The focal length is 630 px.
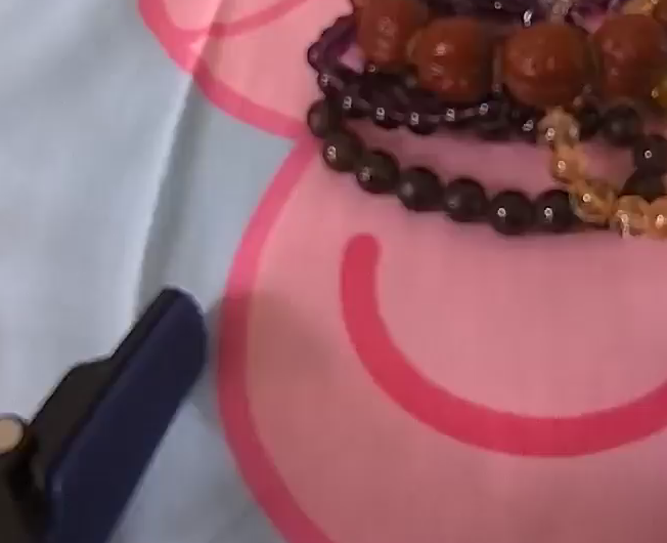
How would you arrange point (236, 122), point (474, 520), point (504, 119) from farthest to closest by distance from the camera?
point (236, 122) → point (504, 119) → point (474, 520)

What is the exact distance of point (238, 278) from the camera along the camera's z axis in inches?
5.00

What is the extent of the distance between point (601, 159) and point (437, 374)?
0.189 ft

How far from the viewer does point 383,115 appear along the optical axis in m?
0.13

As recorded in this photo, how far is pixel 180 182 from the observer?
138 millimetres

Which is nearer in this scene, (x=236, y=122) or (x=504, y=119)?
(x=504, y=119)

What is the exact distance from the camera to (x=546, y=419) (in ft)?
0.35

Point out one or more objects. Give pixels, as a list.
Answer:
- heaped beaded bracelets (578, 39)

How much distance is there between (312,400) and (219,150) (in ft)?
0.20

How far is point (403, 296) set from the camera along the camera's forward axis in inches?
4.74

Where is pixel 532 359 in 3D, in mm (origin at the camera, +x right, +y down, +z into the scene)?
(35, 17, 111)

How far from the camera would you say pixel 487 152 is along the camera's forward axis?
0.13m

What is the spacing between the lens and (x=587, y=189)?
0.12 m

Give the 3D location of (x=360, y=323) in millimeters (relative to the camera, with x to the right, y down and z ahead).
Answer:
(5, 10, 120)

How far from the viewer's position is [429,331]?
117 mm

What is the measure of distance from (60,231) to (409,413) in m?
0.09

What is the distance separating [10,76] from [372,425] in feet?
0.46
